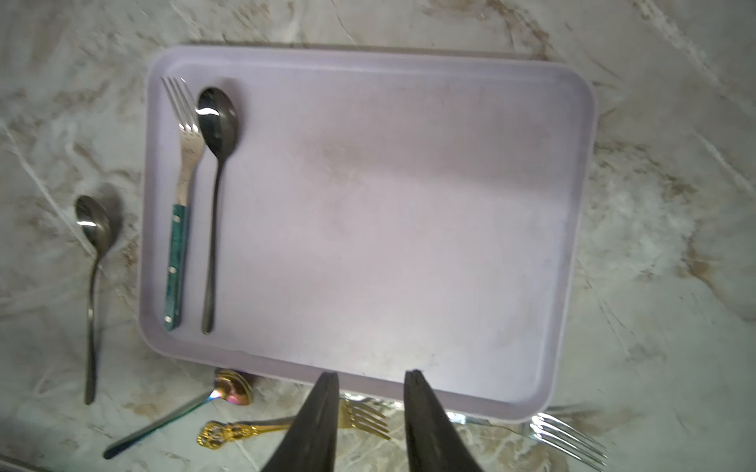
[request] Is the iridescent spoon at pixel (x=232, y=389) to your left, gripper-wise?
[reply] Yes
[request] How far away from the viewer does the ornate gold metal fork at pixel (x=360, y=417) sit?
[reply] About 24.9 centimeters
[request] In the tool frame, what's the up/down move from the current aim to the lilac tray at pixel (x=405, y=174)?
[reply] 2.9 centimeters up
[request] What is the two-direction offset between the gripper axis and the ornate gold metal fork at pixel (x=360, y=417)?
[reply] 1.2 centimeters left, then 16.7 centimeters down
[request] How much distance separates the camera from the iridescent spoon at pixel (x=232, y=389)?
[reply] About 25.2 centimeters
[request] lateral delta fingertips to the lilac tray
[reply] 2.7 centimeters right
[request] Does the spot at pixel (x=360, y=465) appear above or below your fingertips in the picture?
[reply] Below
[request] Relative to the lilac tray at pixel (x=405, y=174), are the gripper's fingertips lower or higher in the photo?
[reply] Lower
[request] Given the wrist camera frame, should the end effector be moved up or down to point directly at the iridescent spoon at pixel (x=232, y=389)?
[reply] Down
